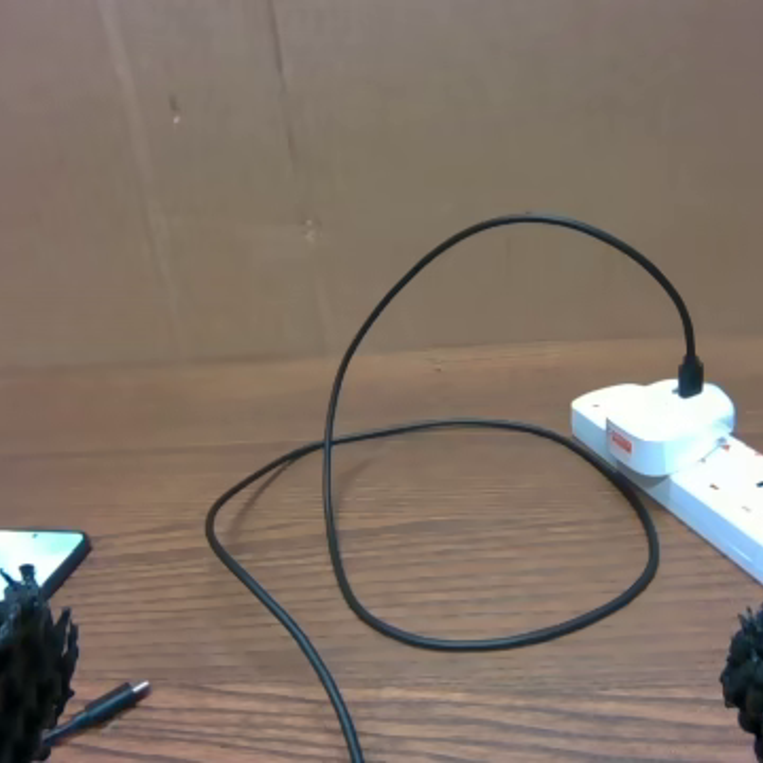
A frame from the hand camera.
Sideways, where's the phone near [54, 549] compared to the fingertips? A rough figure will do.
=> Probably 22cm left.
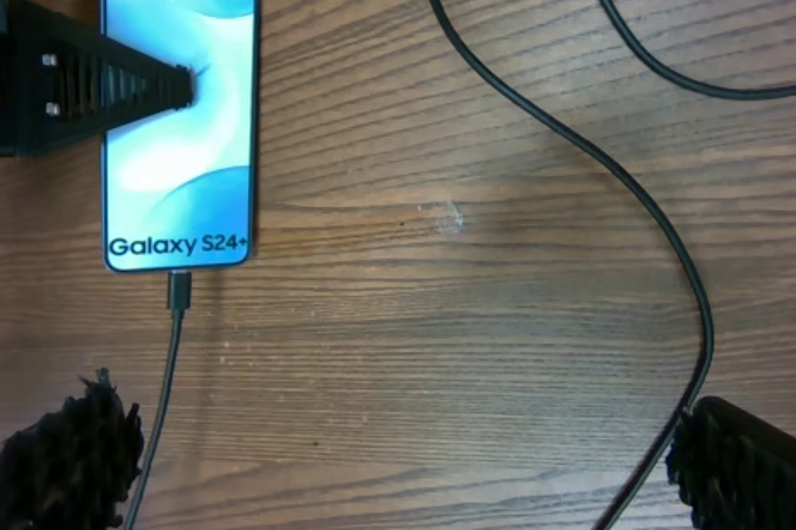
Sideways, where's the phone near [178, 11] compared to the fingertips? A rough figure will do.
=> Probably 13cm left.
